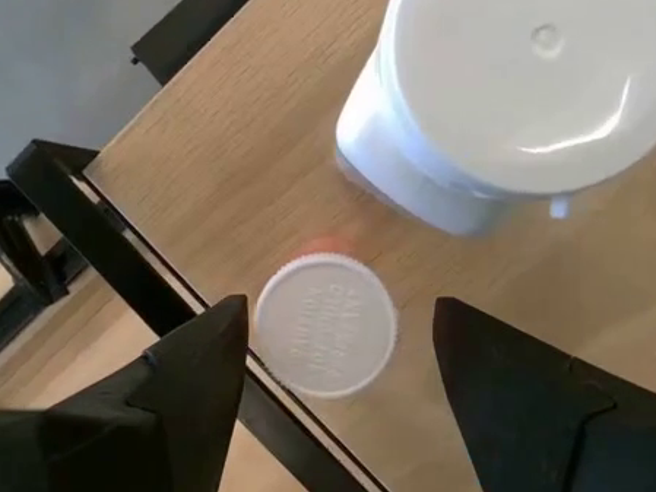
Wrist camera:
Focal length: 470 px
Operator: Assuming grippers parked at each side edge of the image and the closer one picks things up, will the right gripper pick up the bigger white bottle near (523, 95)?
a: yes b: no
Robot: a
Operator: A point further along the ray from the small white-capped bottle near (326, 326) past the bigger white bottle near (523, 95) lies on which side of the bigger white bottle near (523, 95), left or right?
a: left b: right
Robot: b
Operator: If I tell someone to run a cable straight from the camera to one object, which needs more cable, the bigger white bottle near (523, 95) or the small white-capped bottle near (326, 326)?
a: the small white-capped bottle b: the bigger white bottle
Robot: a
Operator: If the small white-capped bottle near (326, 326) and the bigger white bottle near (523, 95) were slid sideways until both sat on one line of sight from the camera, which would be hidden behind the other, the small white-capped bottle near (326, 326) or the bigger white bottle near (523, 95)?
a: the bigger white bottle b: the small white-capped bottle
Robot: b
